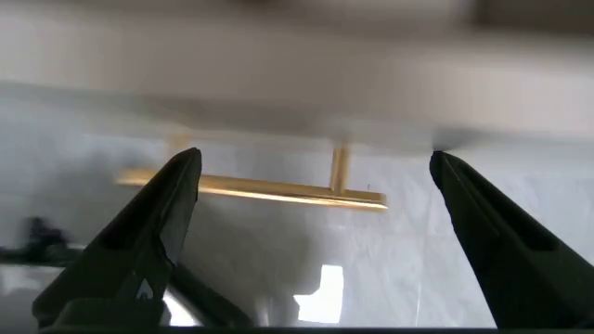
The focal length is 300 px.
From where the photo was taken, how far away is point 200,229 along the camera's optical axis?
0.601 meters

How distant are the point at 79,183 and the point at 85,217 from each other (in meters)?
0.070

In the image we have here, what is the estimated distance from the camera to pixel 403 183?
0.598 metres

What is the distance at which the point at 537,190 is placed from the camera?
22.92 inches

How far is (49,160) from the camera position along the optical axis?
1.995ft

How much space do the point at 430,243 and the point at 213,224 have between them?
0.429m

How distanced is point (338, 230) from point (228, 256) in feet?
0.730

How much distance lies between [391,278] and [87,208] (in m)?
0.619

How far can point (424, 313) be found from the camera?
1.922 feet

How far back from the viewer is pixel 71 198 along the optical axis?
60.6 centimetres

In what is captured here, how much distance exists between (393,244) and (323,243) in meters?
0.138

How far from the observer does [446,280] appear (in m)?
0.589

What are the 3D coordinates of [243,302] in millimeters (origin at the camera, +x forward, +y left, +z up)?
(603, 104, -273)

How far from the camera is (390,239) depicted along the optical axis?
595mm

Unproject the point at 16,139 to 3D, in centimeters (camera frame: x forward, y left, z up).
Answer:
(60.9, 56.5, 5.3)

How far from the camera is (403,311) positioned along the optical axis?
58.9cm

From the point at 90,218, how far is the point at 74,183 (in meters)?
0.078

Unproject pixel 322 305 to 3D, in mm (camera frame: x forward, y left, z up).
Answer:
(594, -52, -274)
